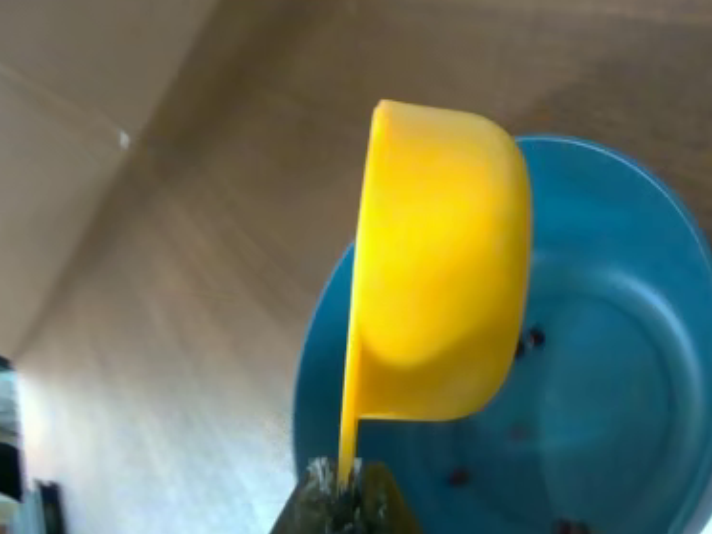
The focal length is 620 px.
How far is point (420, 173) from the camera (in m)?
0.104
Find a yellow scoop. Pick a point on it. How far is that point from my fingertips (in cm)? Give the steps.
Where the fingertips would meet: at (354, 492), depth ≈ 9.5 cm
Yellow scoop: at (445, 217), depth ≈ 10.1 cm
Ahead = object depth - fingertip depth = 10.1 - 9.5 = 0.6 cm
Right of the fingertips ≈ 1.5 cm
Down from the fingertips ≈ -4.3 cm
Distance = √(ahead² + right² + down²) = √(0.6² + 1.5² + (-4.3)²) = 4.6 cm
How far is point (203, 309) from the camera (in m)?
0.569
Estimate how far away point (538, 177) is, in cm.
23.4
